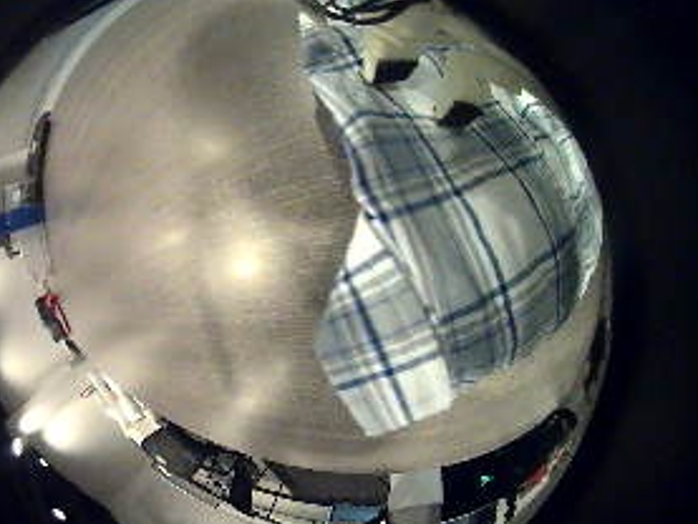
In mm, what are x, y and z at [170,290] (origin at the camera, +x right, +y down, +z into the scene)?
(-131, 18, 97)

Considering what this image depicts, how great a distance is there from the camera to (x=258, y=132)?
0.259 feet

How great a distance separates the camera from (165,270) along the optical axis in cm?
9.3

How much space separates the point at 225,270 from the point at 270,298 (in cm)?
3.3

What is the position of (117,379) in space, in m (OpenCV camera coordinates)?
(-0.495, 0.258, 0.145)

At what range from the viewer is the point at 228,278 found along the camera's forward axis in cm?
9.5

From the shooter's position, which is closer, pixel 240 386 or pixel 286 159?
pixel 286 159

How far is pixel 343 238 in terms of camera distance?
0.091 meters

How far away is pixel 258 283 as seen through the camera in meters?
0.096

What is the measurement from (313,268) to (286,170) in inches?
1.97

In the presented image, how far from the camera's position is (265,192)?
0.281 ft

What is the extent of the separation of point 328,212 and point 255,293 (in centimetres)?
6.0

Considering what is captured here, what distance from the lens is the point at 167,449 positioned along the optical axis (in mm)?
378

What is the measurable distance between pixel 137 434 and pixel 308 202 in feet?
7.839

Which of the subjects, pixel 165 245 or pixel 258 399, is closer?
pixel 165 245

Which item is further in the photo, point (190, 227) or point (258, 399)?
point (258, 399)

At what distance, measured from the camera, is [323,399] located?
0.378ft

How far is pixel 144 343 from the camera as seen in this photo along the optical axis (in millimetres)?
111

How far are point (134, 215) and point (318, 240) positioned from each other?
148mm

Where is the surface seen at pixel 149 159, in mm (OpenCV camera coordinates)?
(-126, -83, 75)

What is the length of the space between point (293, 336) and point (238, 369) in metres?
0.063
